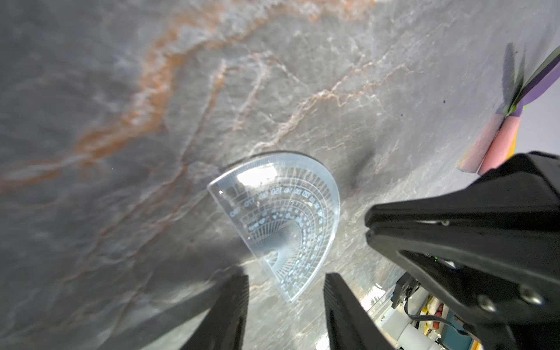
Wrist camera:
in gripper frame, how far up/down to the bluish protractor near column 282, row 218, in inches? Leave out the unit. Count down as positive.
-1.0
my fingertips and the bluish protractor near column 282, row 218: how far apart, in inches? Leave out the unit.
1.2
